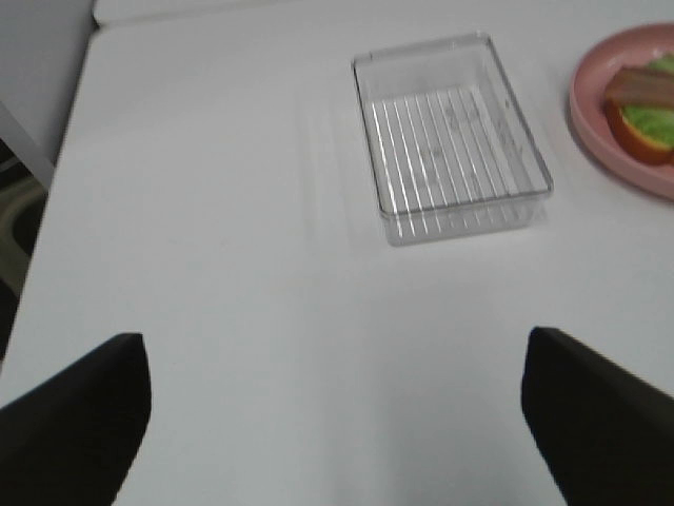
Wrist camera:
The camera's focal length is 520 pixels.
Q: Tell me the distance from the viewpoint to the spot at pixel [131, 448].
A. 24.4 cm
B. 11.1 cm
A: B
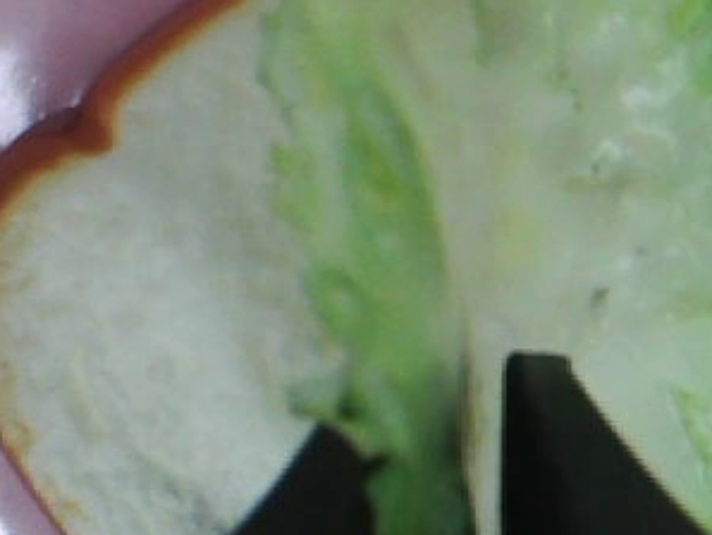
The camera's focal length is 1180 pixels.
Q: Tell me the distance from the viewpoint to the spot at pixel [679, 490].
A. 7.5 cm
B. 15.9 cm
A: B
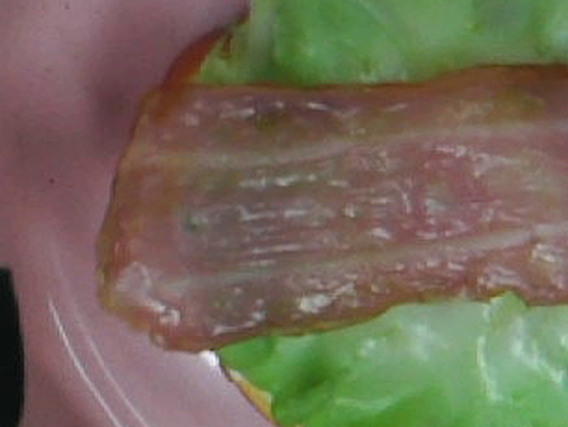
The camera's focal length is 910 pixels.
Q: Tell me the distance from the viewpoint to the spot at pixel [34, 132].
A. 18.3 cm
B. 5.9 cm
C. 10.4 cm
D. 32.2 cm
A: A
